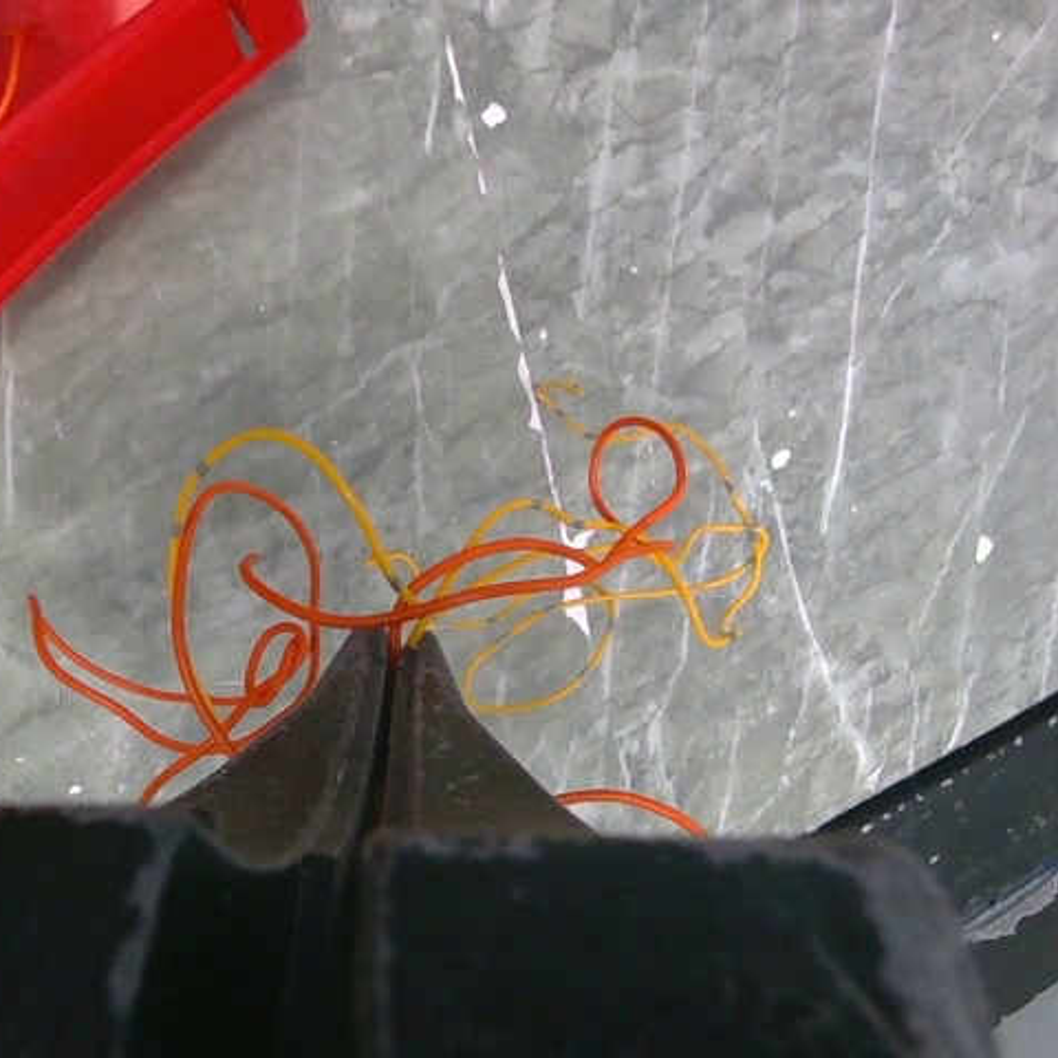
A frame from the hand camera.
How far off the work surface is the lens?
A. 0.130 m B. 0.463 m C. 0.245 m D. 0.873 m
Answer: C
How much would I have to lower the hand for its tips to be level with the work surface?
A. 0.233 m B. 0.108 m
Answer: B
